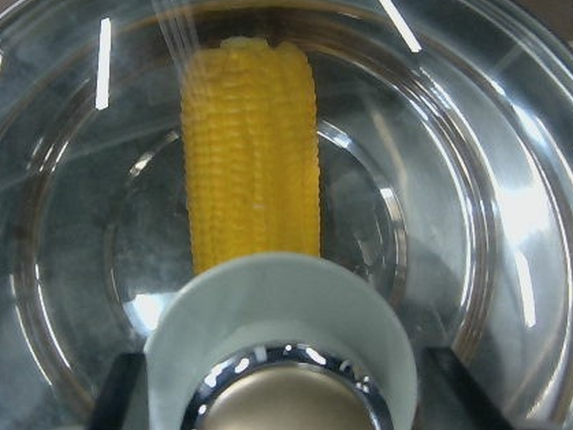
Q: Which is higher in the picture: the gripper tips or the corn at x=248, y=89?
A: the corn at x=248, y=89
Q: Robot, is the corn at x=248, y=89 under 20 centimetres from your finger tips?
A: yes
